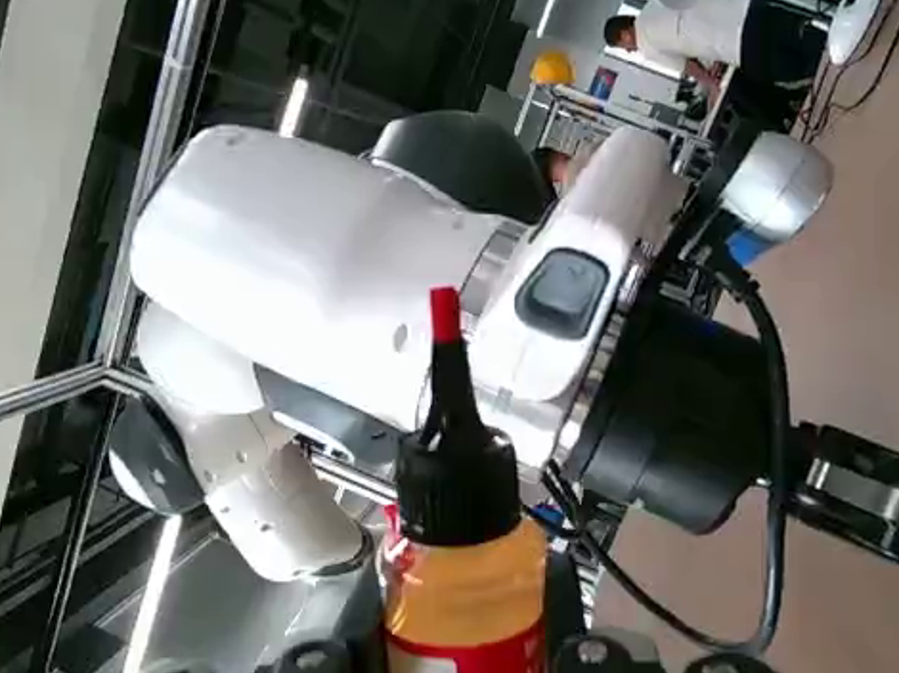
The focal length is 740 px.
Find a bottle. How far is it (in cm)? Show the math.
Pixel: (461, 561)
Opposite edges: (389, 534), (542, 534)
Span in the image = 542 - 389 = 153 px
Real span ~ 2.7 cm
Depth = focal length * real span / span in the image = 740 * 2.7 / 153 = 13.1 cm
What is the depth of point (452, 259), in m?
0.246
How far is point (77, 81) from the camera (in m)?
2.531
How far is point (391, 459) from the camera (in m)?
0.326
